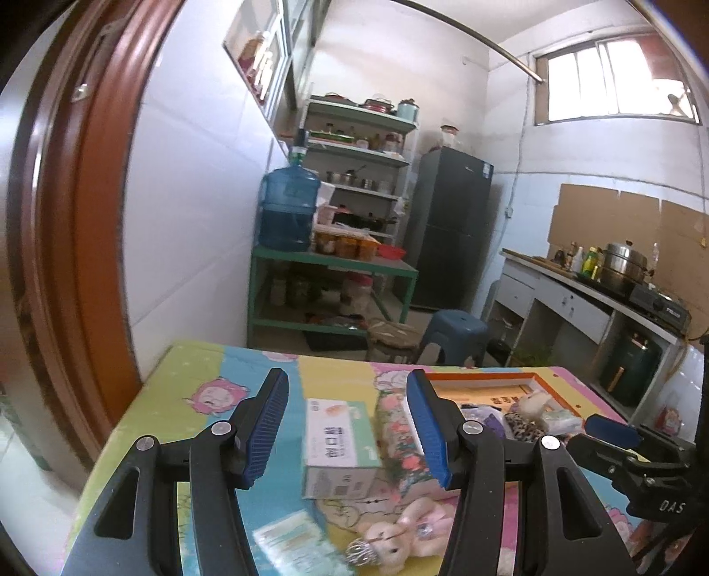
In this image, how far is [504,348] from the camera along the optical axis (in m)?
1.46

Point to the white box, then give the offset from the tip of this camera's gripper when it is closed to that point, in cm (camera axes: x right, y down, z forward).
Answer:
[338, 445], offset (-0.9, 9.2, 9.0)

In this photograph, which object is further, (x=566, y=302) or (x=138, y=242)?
(x=566, y=302)

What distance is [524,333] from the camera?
1265 mm

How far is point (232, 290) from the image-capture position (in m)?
0.93

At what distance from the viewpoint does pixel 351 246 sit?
1298 millimetres

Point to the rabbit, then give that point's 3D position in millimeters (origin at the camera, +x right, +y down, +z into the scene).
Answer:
[399, 532], at (41, 192, 167)

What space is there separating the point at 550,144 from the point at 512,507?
2.48 m

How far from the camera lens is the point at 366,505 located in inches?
8.70

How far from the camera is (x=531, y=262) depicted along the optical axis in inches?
47.66

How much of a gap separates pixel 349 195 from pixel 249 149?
172.2 cm

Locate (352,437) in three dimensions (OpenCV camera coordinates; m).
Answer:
(0.002, 0.125, 0.233)

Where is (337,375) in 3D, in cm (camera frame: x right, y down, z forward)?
(-2.0, 11.8, 43.7)

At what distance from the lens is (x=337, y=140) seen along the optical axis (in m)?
2.03

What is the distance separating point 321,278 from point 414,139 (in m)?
1.56

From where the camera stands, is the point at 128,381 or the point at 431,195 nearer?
the point at 128,381

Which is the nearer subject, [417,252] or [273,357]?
[273,357]

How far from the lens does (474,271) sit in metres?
2.44

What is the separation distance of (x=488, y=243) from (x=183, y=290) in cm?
257.7
